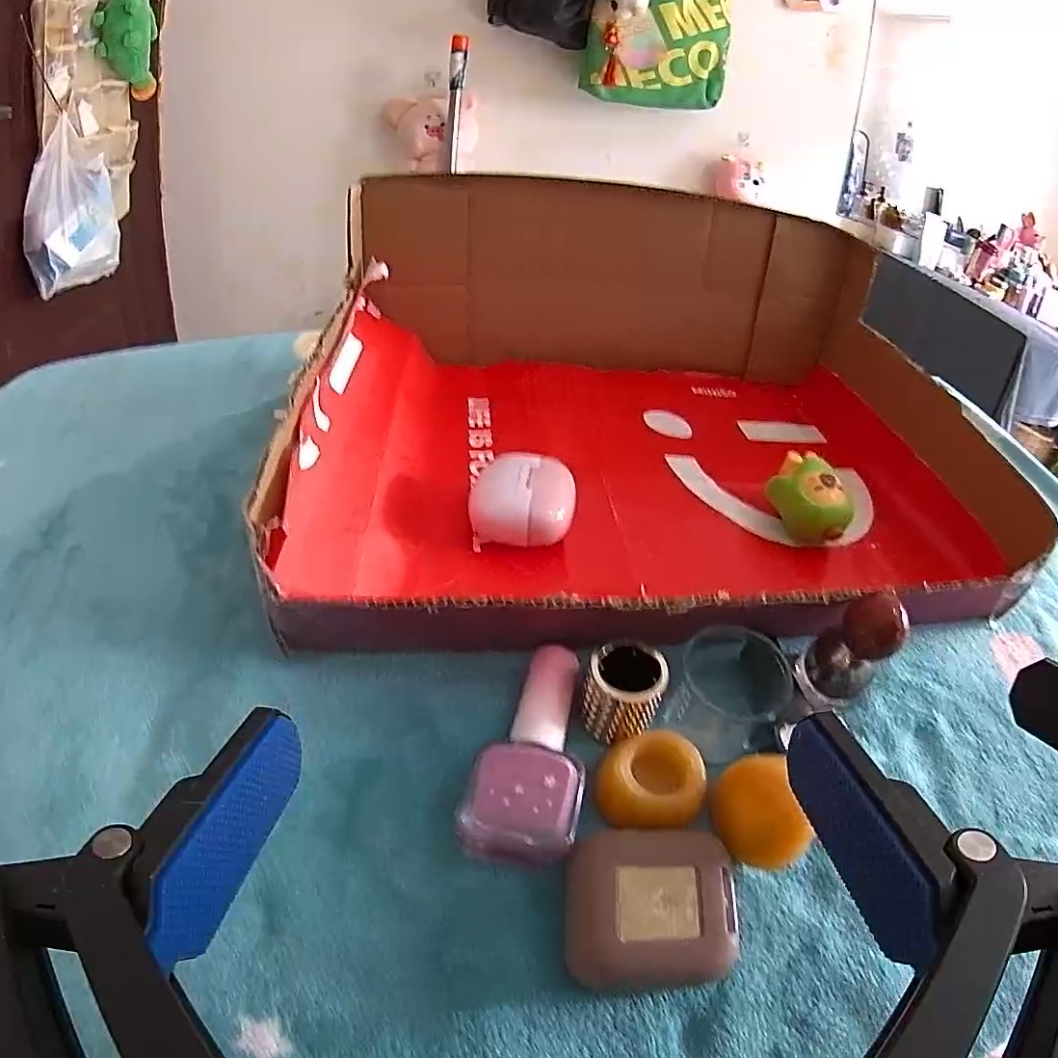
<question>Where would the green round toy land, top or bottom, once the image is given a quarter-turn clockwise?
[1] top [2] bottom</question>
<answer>2</answer>
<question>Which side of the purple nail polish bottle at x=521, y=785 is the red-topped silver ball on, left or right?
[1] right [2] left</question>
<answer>1</answer>
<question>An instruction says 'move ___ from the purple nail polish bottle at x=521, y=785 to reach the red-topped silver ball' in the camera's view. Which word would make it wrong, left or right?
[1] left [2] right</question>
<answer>1</answer>
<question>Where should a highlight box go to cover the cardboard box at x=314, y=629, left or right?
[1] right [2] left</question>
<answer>2</answer>
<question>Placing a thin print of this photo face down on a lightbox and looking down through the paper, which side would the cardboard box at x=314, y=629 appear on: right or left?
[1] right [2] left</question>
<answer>1</answer>
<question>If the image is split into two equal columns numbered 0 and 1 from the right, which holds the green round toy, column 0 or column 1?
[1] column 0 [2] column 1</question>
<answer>1</answer>
